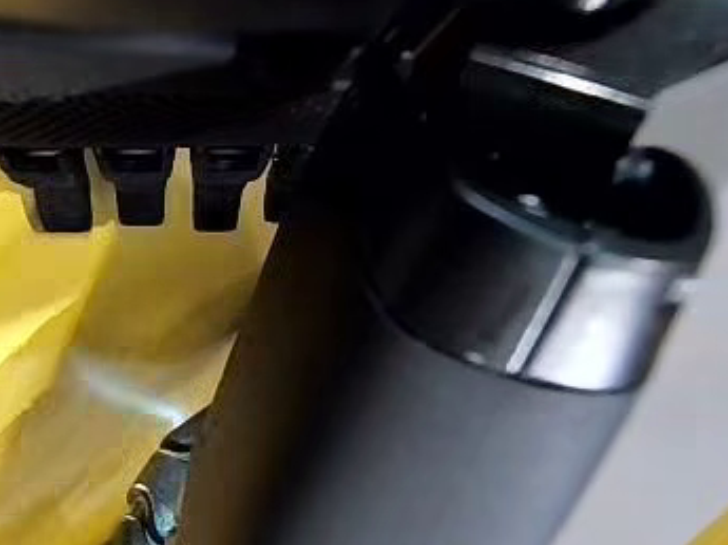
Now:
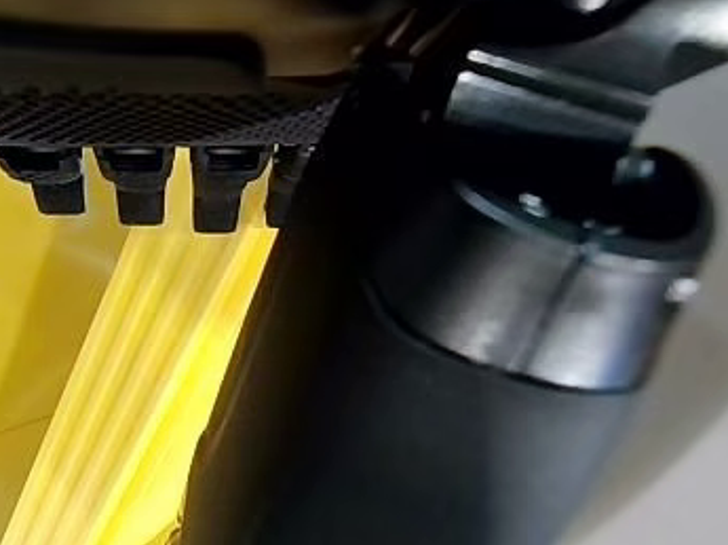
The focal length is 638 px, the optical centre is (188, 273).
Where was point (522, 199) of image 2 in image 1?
on the gripper
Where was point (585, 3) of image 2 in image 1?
on the gripper
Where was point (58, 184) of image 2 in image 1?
on the gripper
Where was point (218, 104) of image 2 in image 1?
on the gripper
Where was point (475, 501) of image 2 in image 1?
on the gripper
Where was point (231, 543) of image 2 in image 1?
on the gripper
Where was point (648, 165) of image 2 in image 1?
on the gripper
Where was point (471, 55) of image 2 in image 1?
on the gripper
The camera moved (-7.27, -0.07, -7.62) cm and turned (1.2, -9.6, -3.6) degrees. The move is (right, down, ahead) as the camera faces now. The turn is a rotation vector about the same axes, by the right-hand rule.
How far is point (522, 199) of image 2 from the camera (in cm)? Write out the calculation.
Match in image 1: it moves with the camera, so can't triangulate
Estimated depth: about 4.8 cm
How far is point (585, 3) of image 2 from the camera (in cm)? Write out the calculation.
Match in image 1: it moves with the camera, so can't triangulate
Estimated depth: about 4.7 cm
